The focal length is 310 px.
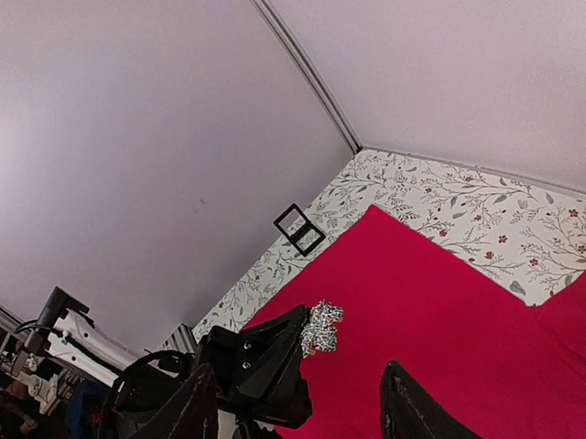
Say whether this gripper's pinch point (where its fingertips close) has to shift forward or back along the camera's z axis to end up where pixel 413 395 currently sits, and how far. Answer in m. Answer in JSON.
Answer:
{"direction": "back", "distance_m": 0.024}

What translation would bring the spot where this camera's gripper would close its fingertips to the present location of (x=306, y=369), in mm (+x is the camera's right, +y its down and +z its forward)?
(19, 216, 415)

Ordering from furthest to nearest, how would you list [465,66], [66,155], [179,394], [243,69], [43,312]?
[243,69], [66,155], [465,66], [43,312], [179,394]

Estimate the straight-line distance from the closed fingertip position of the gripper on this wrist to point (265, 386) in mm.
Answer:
131

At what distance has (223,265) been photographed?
82.3 cm

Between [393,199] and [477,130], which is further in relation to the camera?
[393,199]

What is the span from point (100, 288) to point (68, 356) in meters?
0.444

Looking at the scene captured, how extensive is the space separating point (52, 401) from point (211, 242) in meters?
1.053

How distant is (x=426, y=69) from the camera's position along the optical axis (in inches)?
20.17

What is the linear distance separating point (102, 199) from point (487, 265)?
78.4 centimetres

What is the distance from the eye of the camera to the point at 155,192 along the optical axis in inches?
26.79

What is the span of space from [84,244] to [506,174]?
0.941 meters

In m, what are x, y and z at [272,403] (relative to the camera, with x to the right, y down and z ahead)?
(-0.017, 0.138, 0.205)

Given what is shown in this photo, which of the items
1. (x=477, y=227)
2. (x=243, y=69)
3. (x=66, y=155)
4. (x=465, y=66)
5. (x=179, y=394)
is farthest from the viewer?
(x=243, y=69)

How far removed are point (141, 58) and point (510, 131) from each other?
769mm

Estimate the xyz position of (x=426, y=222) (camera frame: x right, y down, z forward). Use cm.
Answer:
(25.9, 0.9, 57.9)

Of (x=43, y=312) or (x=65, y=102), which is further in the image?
(x=65, y=102)

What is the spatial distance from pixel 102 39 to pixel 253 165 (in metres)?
0.490

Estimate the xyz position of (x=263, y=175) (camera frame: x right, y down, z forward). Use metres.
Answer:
(-0.082, -0.113, 0.814)

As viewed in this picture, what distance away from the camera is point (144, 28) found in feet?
1.813

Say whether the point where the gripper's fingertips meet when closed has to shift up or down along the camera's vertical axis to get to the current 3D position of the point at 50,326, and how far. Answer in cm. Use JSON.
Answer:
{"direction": "down", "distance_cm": 7.7}

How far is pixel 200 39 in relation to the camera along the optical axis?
627 millimetres

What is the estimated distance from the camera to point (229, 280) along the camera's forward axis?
843mm

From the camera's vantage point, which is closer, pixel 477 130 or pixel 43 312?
pixel 43 312

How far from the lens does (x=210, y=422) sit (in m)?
0.082

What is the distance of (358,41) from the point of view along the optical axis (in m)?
0.581

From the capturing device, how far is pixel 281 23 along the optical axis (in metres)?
0.687
